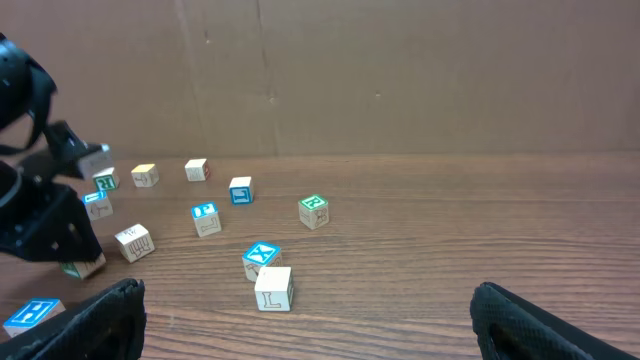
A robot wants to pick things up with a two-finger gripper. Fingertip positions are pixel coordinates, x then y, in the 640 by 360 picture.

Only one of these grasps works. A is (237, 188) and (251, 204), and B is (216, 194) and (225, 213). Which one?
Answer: A

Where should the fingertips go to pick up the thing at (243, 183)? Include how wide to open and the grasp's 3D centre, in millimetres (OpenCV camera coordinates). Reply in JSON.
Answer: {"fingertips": [[227, 196], [261, 195]], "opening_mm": 53, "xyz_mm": [-111, 27, 495]}

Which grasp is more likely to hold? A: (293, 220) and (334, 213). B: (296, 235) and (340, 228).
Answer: A

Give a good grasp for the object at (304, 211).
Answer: [[292, 219], [335, 215]]

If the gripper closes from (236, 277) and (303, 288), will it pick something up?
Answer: Yes

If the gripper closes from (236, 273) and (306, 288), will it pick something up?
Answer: Yes

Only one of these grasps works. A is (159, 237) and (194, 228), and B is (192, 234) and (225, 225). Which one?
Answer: B

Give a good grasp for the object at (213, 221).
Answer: [[187, 231], [227, 219]]

